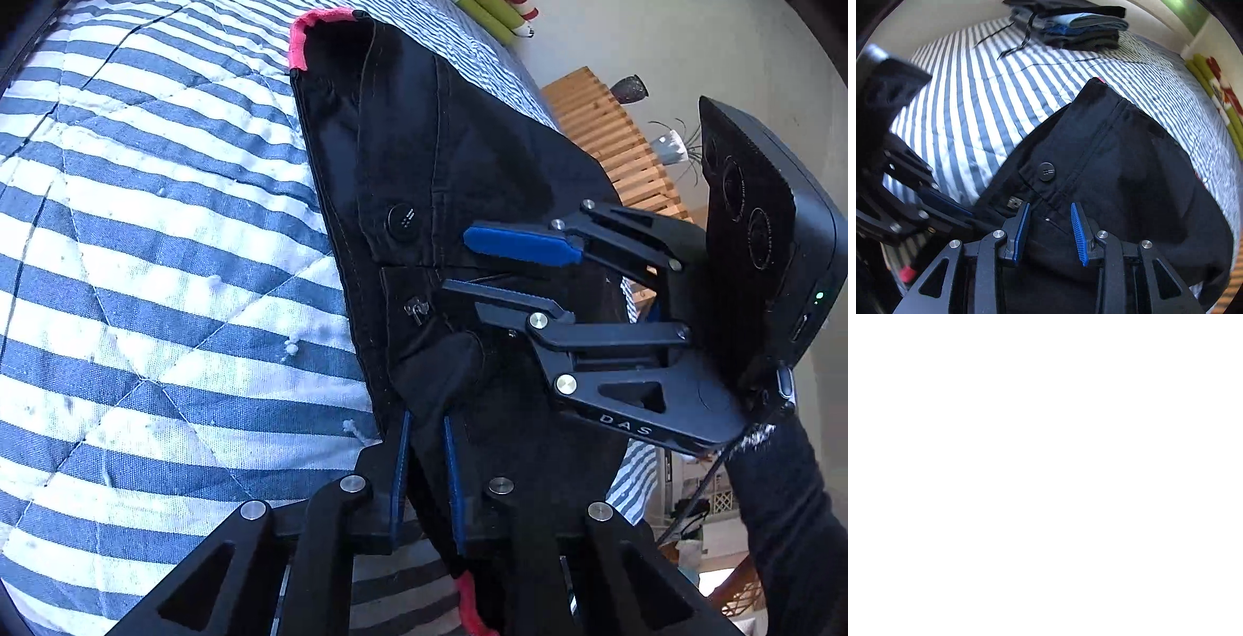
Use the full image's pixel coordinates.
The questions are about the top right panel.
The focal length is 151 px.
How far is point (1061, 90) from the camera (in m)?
0.201
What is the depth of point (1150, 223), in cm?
13.4
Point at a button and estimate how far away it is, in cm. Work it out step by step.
Pixel: (1047, 171)
Opposite edges: (1046, 162), (1046, 182)
Apparent size = 182 − 162 = 20 px
True size ≈ 1.9 cm
Depth = focal length × true size / apparent size = 151 × 1.9 / 20 = 14.3 cm
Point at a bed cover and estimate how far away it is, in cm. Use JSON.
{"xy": [988, 108], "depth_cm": 17.0}
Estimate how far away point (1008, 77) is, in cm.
19.7
